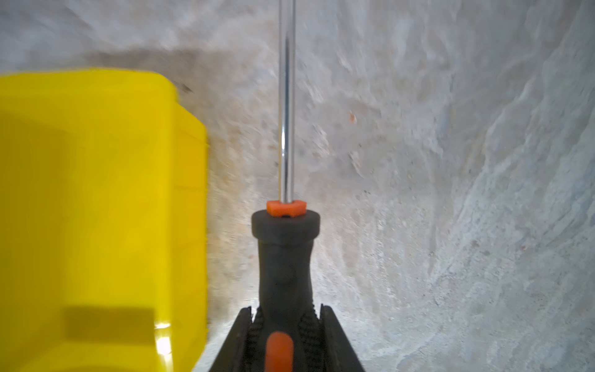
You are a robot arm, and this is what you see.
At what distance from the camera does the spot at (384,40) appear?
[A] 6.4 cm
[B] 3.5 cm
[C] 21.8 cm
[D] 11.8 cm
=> [C] 21.8 cm
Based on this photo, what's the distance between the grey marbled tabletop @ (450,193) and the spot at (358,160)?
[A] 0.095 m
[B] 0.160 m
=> [A] 0.095 m
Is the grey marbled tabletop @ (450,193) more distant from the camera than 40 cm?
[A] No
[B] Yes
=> [A] No
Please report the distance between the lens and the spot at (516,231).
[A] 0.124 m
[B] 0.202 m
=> [B] 0.202 m
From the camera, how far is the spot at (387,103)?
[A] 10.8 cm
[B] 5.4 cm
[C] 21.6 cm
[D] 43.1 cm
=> [C] 21.6 cm
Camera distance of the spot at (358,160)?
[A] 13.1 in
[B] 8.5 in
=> [B] 8.5 in
